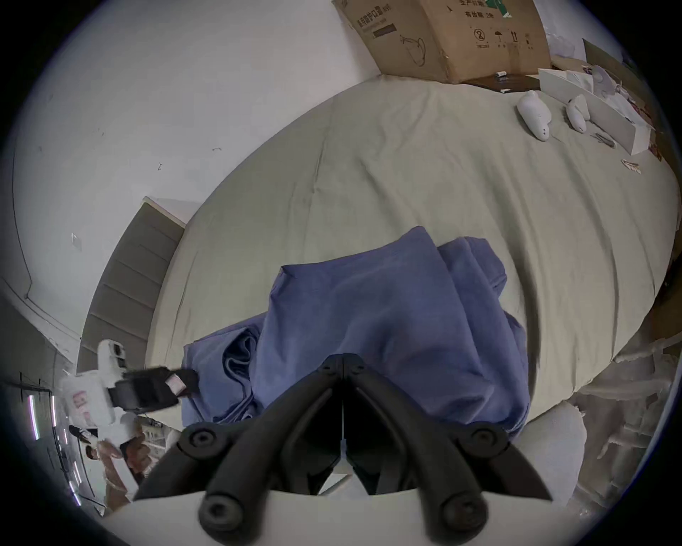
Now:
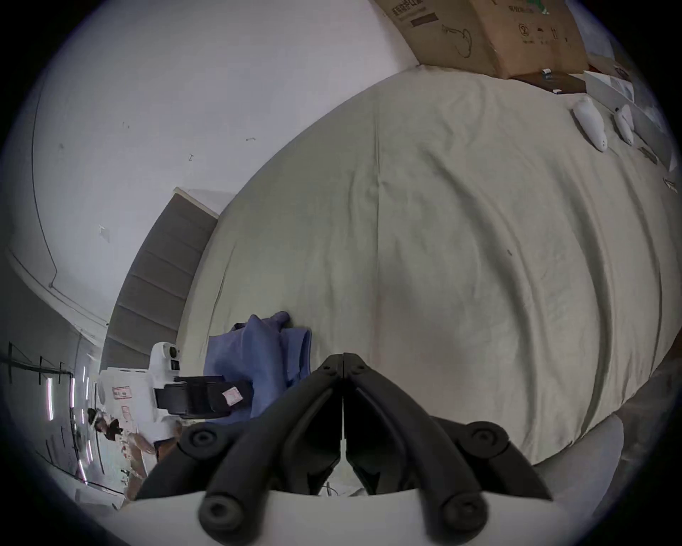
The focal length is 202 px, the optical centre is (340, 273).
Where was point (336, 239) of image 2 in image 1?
[274, 243]
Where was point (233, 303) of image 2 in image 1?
[193, 312]
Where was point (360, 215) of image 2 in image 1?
[295, 220]
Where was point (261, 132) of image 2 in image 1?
[226, 142]
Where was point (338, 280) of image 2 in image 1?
[272, 280]
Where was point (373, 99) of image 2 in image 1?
[329, 109]
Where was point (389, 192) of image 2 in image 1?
[321, 198]
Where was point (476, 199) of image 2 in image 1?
[393, 198]
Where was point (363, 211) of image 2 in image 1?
[298, 217]
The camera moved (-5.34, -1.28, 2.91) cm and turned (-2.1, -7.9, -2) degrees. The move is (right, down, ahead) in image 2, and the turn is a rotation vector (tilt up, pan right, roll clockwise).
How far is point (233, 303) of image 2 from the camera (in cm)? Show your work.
Same point in image 1: (193, 312)
Lens distortion: too large to triangulate
Depth ≈ 41.1 cm
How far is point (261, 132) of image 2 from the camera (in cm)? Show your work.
Same point in image 1: (226, 142)
Lens distortion: too large to triangulate
Depth ≈ 82.4 cm
